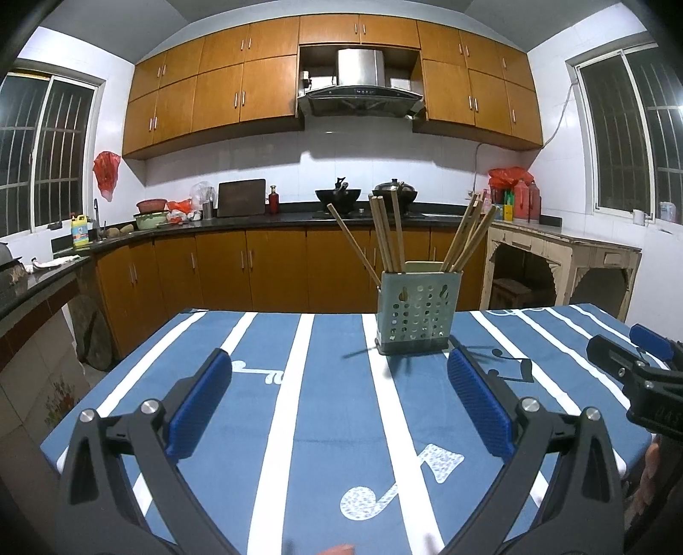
Operator: If you measured from the camera, would the pale green perforated utensil holder @ x=417, y=313 or the surface at x=340, y=130 be closer?
Robot: the pale green perforated utensil holder @ x=417, y=313
Operator: How much is the distance from the pale green perforated utensil holder @ x=417, y=313 to the surface at x=161, y=88?
Robot: 247 centimeters
Operator: Estimate the depth separation of the surface at x=463, y=170 relative to the surface at x=534, y=294.
Robot: 76 centimeters
Operator: Please give distance of the surface at x=456, y=463 from the surface at x=534, y=294.
Robot: 135 centimeters
Operator: Depth-wise, the surface at x=483, y=182 or the surface at x=456, y=463: which comes first?
Robot: the surface at x=456, y=463
